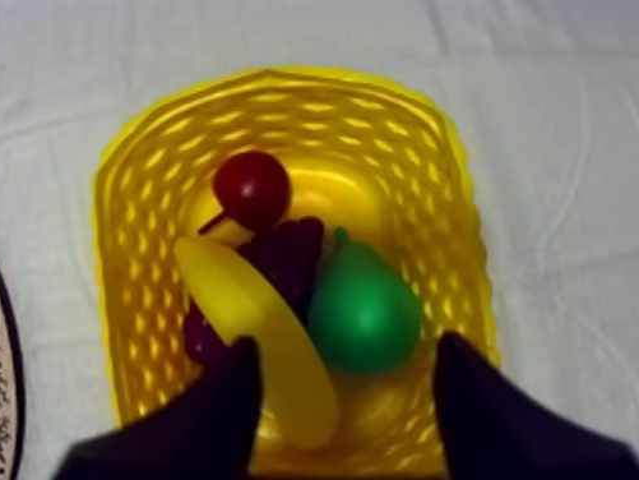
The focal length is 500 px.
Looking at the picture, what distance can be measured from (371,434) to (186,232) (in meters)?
0.172

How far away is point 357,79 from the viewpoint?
0.738 feet

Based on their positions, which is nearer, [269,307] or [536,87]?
[269,307]

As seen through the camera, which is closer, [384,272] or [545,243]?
[384,272]

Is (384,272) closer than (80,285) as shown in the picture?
Yes

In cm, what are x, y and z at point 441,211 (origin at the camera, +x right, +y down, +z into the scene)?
(6.4, -1.5, 25.4)

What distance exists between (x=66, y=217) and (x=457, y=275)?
10.21 inches

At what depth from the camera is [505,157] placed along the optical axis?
32.7 cm

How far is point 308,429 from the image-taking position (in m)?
0.243

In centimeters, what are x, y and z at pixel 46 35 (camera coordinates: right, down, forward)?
(-22.6, -16.5, 33.5)

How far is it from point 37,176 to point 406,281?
0.271 m

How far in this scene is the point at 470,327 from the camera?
0.237m

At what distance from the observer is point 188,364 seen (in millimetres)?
271

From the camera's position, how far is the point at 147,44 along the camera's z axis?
0.334 m

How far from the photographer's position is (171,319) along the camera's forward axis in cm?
26.7

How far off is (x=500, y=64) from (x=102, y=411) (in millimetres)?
376

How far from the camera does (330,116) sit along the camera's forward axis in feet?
0.882

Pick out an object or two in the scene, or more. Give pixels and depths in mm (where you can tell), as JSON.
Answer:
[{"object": "small red fruit", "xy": [253, 188], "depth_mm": 279}, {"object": "green pear", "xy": [362, 313], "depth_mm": 258}, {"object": "yellow basket", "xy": [129, 192], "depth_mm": 239}, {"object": "banana", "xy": [264, 344]}]
